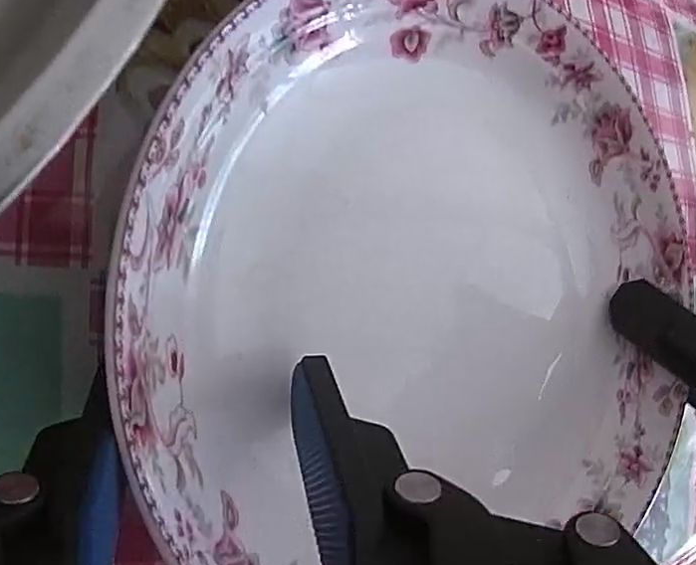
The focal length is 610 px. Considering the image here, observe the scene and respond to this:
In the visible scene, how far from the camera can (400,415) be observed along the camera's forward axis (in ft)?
0.487

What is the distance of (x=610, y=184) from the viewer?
0.587 ft

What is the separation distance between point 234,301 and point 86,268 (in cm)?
3.3

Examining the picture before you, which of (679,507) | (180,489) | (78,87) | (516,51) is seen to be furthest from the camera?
(679,507)

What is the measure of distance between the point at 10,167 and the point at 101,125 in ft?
0.222

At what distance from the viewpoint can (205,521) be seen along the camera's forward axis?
0.116 m

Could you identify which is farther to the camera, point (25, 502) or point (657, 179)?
point (657, 179)

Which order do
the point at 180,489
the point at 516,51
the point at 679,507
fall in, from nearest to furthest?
the point at 180,489 → the point at 516,51 → the point at 679,507

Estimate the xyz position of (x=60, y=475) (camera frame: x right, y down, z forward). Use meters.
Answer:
(-0.039, 0.029, 0.077)

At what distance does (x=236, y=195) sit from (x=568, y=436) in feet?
0.392

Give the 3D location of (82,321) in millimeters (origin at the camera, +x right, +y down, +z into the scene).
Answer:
(-55, 9, 120)

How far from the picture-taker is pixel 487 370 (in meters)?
0.164

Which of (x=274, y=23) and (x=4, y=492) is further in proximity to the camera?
(x=274, y=23)

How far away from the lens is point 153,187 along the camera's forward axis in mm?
105

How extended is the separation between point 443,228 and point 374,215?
0.071 ft

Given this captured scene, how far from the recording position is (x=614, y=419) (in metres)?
0.174

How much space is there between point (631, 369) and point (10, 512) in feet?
0.573

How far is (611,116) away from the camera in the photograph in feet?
0.563

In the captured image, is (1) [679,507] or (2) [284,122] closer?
(2) [284,122]

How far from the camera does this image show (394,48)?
0.145 m

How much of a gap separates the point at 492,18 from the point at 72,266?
4.86 inches

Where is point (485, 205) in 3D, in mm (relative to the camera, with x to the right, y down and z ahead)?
(38, -20, 165)

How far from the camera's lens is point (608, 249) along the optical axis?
0.182 m
